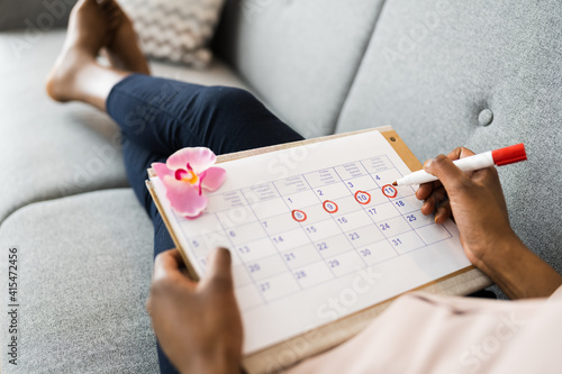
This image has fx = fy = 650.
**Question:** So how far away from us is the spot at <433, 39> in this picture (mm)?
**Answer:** 839

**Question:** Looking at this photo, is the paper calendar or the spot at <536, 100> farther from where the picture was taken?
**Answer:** spot at <536, 100>

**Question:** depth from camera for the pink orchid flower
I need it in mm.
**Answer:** 619

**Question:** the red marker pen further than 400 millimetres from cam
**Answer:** Yes.

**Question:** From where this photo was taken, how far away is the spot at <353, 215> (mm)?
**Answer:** 647

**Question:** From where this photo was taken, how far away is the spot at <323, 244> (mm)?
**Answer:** 615

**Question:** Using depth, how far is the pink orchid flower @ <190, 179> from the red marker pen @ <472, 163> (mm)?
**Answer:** 278

